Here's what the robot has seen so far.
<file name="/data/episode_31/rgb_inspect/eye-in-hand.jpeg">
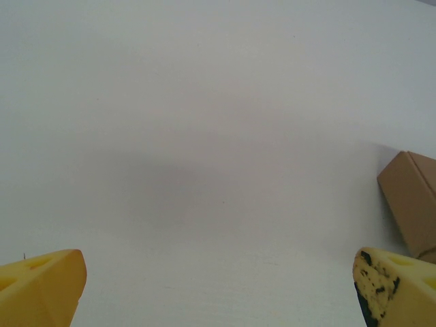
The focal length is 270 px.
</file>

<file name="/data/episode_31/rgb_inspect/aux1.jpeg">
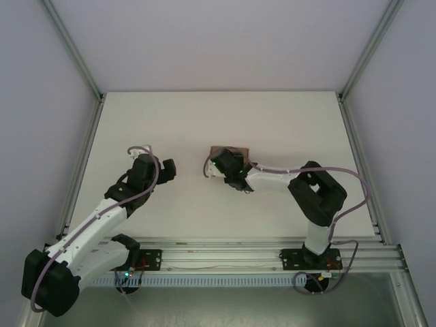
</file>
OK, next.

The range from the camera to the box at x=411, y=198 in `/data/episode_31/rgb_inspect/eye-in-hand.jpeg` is 23.7 centimeters.
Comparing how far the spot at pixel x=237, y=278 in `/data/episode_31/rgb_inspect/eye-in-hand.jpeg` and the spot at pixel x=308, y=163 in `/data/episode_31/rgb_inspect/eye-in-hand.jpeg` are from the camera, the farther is the spot at pixel x=308, y=163 in `/data/episode_31/rgb_inspect/eye-in-hand.jpeg`.
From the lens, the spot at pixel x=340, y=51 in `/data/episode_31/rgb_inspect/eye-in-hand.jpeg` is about 35.8 centimeters away.
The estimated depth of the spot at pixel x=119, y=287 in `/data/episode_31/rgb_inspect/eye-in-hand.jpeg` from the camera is 19.9 centimeters.
